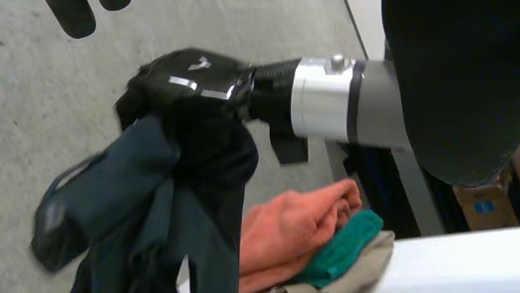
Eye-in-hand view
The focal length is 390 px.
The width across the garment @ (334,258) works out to 47mm.
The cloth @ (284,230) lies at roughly 581mm from the camera.
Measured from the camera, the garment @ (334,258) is 559mm away.
